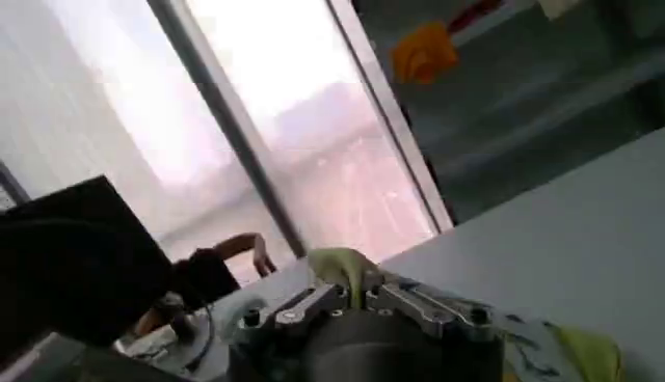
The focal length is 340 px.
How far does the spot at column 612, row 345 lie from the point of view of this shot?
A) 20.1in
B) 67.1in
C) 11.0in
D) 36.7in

C

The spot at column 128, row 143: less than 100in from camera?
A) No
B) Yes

B

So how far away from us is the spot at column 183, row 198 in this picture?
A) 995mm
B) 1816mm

B

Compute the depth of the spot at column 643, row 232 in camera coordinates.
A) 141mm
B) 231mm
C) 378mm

C

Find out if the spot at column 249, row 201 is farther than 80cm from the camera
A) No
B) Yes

B

